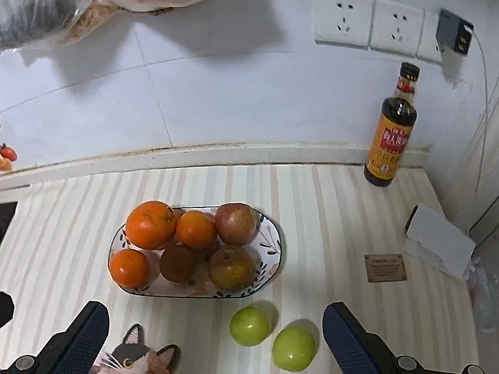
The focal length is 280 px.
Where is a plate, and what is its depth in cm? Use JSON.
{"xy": [265, 248], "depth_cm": 41.6}
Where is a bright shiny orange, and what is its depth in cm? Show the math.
Pixel: (150, 226)
Edges: (129, 241), (172, 210)
Size in pixels = sqrt((172 - 129)**2 + (241 - 210)**2) = 53 px
Physical size ~ 8.1 cm
Distance from the camera = focal length * physical size / size in pixels = 280 * 8.1 / 53 = 42.8 cm
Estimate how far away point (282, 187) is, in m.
0.49
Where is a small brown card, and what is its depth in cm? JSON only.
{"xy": [382, 267], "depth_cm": 38.0}
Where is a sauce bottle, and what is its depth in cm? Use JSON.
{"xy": [397, 119], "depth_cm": 34.2}
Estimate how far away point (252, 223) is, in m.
0.40
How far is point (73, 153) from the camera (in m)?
0.55
